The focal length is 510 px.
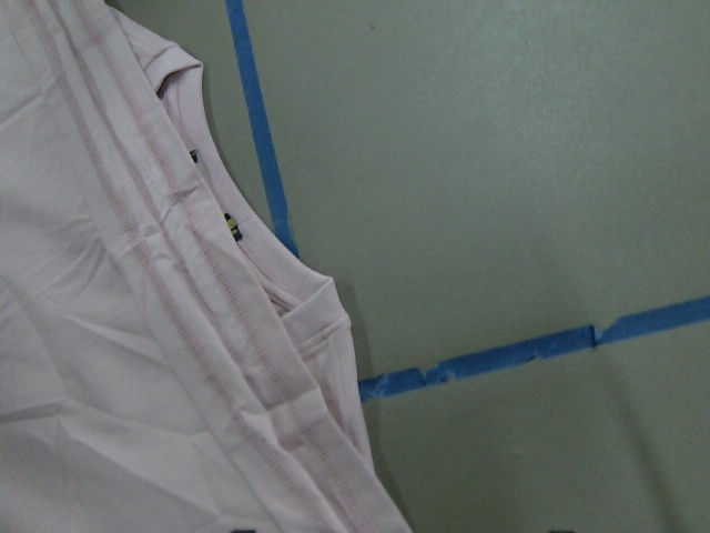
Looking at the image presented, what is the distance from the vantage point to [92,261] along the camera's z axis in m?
0.29

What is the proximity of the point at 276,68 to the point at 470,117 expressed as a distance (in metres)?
0.11

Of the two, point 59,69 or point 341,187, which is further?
point 59,69

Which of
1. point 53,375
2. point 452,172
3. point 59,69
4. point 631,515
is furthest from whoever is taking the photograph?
point 59,69

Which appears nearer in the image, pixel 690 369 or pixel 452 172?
pixel 690 369

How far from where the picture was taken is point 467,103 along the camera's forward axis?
0.26m

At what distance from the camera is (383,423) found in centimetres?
23.8

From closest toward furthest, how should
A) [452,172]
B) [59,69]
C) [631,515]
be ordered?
1. [631,515]
2. [452,172]
3. [59,69]

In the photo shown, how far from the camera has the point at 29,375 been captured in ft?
0.92

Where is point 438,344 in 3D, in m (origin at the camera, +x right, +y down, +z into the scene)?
(0.038, 0.037, 0.239)

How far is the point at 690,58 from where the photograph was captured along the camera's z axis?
23.9 centimetres

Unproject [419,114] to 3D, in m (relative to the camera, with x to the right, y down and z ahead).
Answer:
(0.032, -0.077, 0.263)

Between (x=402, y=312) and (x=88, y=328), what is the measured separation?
0.17m

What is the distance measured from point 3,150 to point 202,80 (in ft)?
0.45

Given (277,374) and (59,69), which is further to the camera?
(59,69)

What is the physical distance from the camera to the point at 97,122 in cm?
30.5

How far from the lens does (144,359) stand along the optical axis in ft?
0.88

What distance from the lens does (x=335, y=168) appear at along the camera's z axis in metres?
0.27

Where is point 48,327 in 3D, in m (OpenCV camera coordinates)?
(-0.171, 0.035, 0.285)

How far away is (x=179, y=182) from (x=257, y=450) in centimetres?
14.9

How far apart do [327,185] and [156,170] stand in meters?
0.10

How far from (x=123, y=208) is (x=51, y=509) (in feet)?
0.53

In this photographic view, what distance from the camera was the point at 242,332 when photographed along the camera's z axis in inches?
10.12
